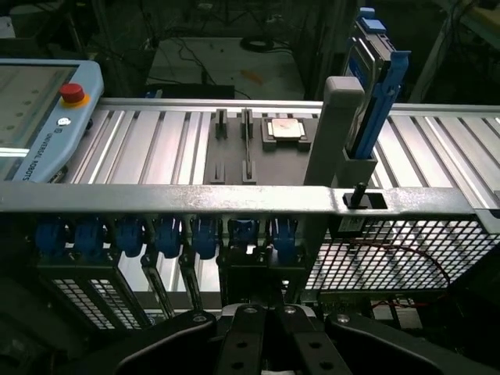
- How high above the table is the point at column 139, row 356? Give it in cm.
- It's 18.9 cm up.
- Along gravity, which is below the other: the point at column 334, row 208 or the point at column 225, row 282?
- The point at column 225, row 282 is lower.
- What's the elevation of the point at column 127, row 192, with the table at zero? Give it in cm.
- Its height is 17.2 cm.
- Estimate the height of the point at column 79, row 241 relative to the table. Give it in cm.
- Its height is 14.2 cm.
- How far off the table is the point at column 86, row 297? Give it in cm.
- Its height is 9.2 cm.
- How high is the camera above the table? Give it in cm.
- It's 27.9 cm up.
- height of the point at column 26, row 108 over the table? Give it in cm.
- It's 3.4 cm up.
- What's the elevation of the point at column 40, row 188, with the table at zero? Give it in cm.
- It's 17.3 cm up.
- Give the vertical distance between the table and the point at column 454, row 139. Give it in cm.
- Its height is 0.0 cm.
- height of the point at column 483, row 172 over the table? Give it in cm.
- Its height is 0.0 cm.
